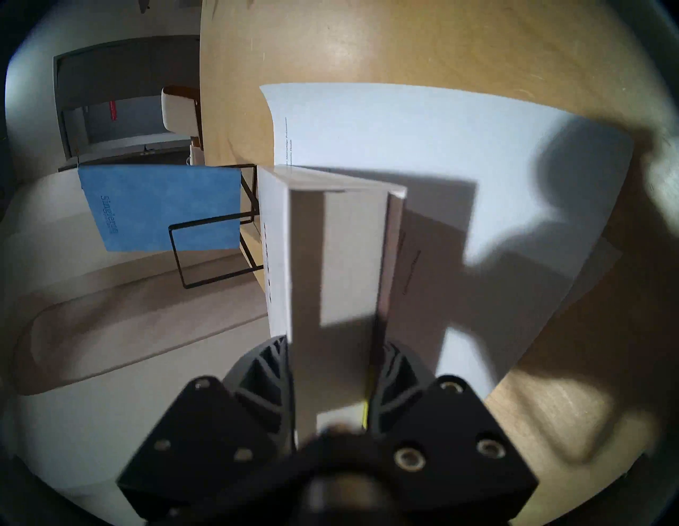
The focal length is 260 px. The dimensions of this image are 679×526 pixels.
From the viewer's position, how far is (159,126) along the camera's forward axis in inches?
175.82

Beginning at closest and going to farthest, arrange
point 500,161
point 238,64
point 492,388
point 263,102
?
point 500,161 < point 492,388 < point 263,102 < point 238,64

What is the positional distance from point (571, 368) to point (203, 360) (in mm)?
1377

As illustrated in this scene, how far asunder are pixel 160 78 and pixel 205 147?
11.563 feet

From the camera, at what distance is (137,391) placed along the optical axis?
3.269ft

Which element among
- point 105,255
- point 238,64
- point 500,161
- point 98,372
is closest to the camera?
point 500,161

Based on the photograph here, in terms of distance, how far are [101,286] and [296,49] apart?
2.04 m

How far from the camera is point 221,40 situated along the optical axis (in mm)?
401

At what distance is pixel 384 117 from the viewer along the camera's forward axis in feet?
0.51

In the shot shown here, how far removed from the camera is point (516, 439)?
5.45 inches

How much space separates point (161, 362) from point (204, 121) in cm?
109.5

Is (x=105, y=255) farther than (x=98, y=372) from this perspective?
Yes

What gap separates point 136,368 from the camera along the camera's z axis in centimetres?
107.3

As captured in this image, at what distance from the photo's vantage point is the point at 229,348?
4.096 ft

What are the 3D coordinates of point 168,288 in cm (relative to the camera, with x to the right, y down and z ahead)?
(-113.9, 18.6, 168.8)

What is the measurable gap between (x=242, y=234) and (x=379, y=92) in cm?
46.8

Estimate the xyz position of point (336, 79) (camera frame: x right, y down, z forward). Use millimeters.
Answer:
(2, -148, 196)

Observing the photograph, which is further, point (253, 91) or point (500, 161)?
point (253, 91)

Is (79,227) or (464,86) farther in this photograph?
(79,227)

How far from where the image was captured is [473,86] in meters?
0.12

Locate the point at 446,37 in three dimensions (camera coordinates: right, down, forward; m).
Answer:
(0.060, -0.121, 0.117)

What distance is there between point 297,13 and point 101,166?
0.955 feet

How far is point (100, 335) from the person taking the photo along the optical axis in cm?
132.1
